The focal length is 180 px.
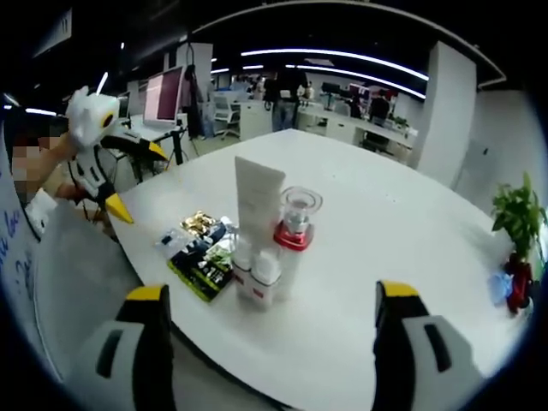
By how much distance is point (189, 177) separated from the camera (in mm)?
514

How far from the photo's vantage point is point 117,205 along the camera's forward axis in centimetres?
16.9

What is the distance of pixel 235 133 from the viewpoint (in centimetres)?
327.9

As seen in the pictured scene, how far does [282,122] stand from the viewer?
2.397 m

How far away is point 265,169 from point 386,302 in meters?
0.141

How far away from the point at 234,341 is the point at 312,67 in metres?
5.739

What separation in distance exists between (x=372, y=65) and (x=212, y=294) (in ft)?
18.708

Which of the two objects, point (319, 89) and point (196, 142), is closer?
point (196, 142)

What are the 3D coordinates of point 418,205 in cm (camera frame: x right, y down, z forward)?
(52.1, 0.1, 49.0)

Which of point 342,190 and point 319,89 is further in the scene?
point 319,89

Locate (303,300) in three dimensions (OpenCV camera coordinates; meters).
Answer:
(0.045, 0.142, 0.237)

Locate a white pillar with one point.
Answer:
(442,112)

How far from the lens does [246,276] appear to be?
0.195m

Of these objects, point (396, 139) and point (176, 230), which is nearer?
point (176, 230)

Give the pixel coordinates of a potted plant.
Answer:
[518,225]

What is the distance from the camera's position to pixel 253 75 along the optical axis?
13.733ft

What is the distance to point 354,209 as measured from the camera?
0.438m

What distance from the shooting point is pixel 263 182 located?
16.8 cm

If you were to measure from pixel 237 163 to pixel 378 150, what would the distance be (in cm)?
327.7

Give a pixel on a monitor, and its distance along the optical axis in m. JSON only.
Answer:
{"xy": [163, 92], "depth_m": 0.510}

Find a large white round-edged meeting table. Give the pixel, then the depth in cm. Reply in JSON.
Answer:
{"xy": [386, 257], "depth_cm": 30.7}
